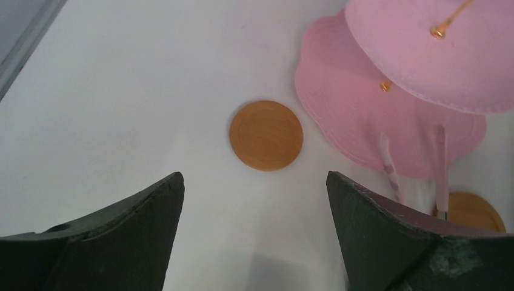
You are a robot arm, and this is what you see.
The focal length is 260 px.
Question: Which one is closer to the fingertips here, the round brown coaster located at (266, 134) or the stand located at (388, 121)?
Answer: round brown coaster

